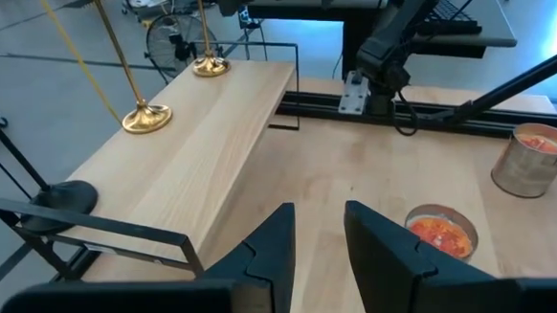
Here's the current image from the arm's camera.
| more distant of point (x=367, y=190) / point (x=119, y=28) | point (x=119, y=28) |
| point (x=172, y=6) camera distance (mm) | 3960 |
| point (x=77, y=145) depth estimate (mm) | 2146 |
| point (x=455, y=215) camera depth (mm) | 360 |
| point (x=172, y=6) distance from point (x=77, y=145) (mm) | 2580 |
